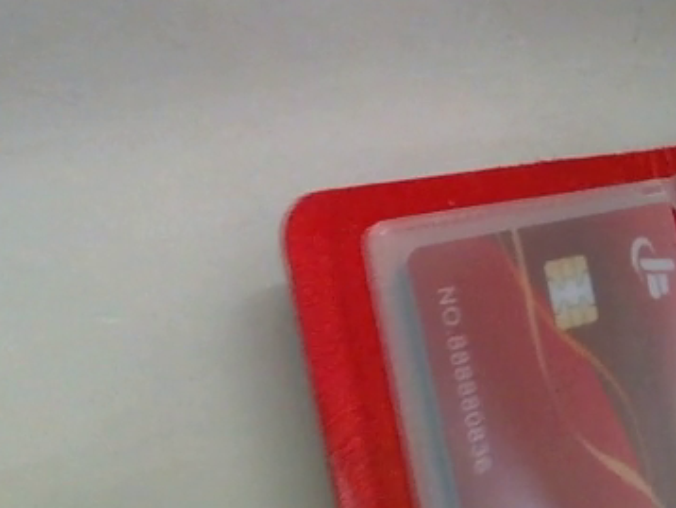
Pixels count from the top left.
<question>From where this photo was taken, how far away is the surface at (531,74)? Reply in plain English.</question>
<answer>The surface at (531,74) appears at a camera distance of 0.13 meters.</answer>
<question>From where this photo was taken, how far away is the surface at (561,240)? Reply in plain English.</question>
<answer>The surface at (561,240) appears at a camera distance of 0.12 meters.</answer>
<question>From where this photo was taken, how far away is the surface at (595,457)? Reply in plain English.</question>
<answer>The surface at (595,457) appears at a camera distance of 0.11 meters.</answer>
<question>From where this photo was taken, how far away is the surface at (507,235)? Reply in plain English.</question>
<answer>The surface at (507,235) appears at a camera distance of 0.11 meters.</answer>
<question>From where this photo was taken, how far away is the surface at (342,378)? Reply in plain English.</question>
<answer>The surface at (342,378) appears at a camera distance of 0.10 meters.</answer>
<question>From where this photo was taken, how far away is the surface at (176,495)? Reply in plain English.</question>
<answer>The surface at (176,495) appears at a camera distance of 0.12 meters.</answer>
